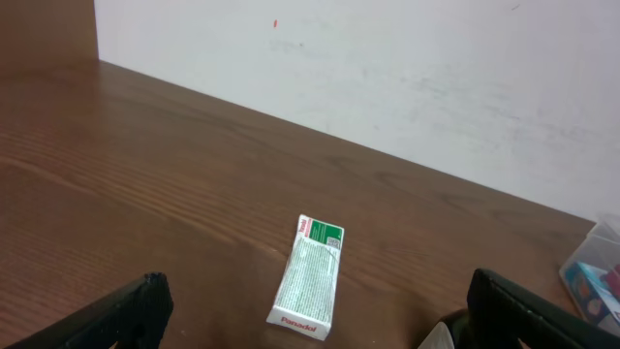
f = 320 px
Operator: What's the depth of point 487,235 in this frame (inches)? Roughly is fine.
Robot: It's 18 in away.
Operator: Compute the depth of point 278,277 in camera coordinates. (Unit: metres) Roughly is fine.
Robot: About 0.30 m from the camera.
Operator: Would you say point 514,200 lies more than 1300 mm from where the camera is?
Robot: no
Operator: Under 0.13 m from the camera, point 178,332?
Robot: no
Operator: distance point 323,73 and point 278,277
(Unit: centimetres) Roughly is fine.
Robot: It's about 39 cm.
